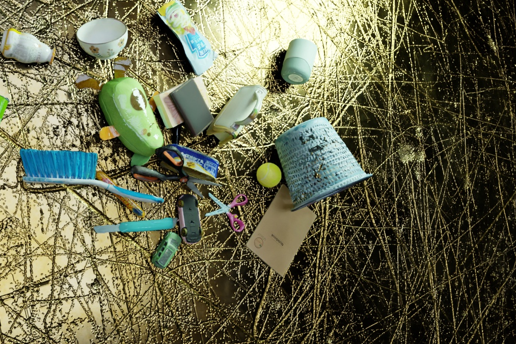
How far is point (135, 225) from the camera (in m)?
1.086
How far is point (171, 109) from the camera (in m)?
1.133
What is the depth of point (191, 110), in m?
1.122
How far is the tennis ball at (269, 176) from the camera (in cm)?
123.9
